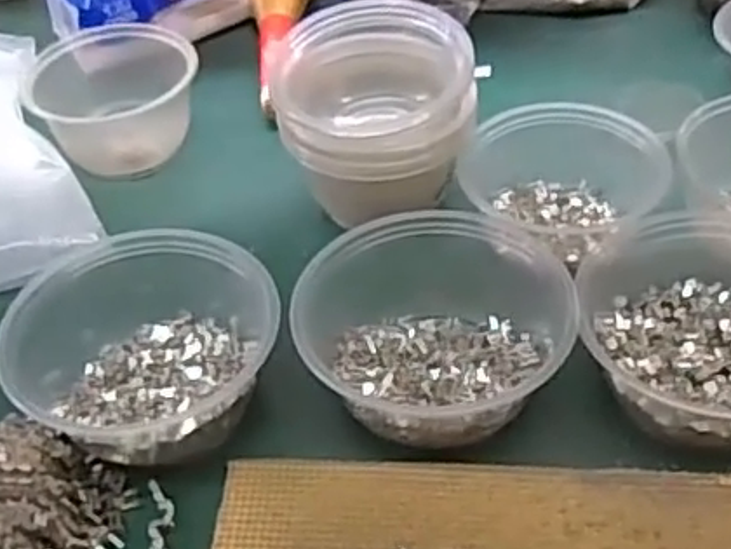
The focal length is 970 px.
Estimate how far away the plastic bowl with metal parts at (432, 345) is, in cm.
49.7
